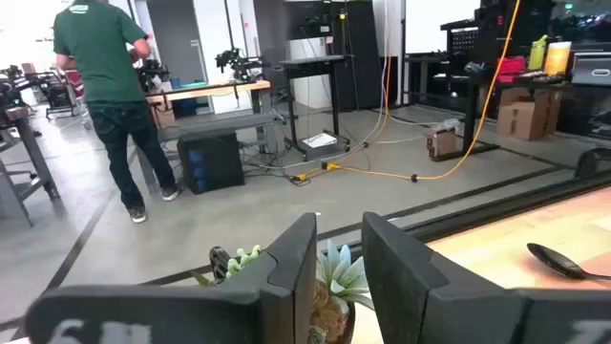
(1) What's the sideways correction so the jaws line up with the dark spoon near (565,267)?
a) left: 24.9 centimeters b) right: 24.9 centimeters
Solution: b)
(2) Is the gripper going to be short of the dark spoon near (565,267) even after moving 8 centimeters in the direction it points?
a) No b) Yes
Solution: b)
(3) How far is the dark spoon near (565,267) displaced vertically from the end effector's aim, in the end effector frame?
a) up: 13.7 centimeters b) down: 13.7 centimeters
Solution: b)
